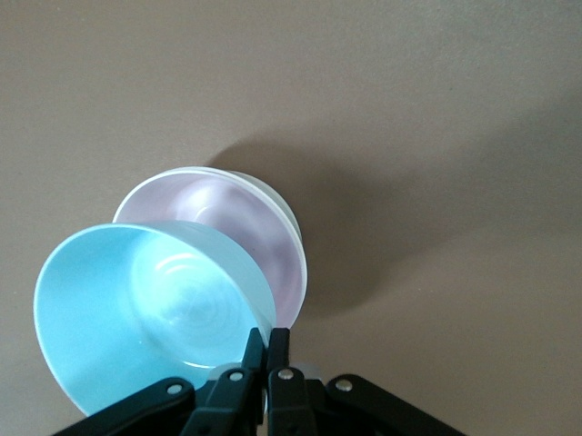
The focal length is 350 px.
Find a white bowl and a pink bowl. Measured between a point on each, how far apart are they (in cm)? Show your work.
White bowl: pixel (291, 220), depth: about 22.2 cm
Pink bowl: pixel (236, 218), depth: about 22.3 cm
Difference across the image: about 3.5 cm
Depth difference = 22.3 - 22.2 = 0.1 cm
Straight-line distance = sqrt(difference across the image^2 + depth difference^2) = sqrt(3.5^2 + 0.1^2) = 3.5 cm
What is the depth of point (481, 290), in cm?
22.1
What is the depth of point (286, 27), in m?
0.20
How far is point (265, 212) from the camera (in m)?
0.22
